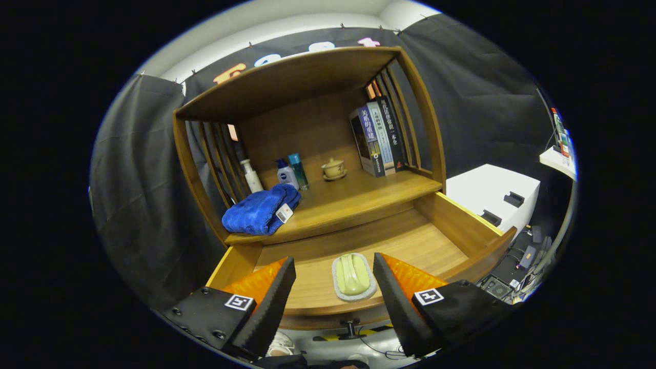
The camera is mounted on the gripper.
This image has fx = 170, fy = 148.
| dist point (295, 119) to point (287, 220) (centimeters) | 45.9 |
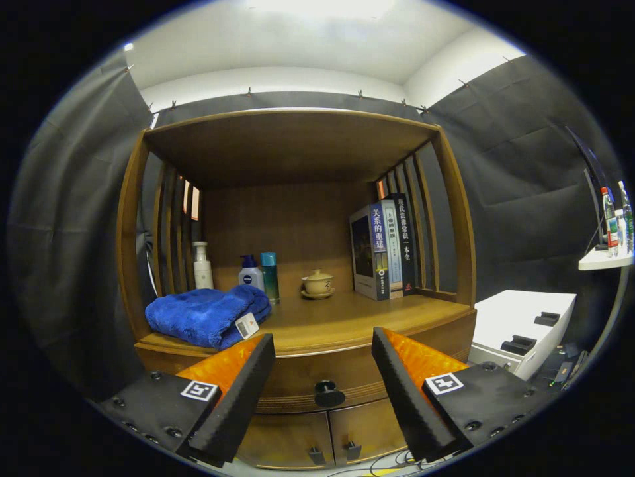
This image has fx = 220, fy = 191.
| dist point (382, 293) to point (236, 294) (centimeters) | 31.5 |
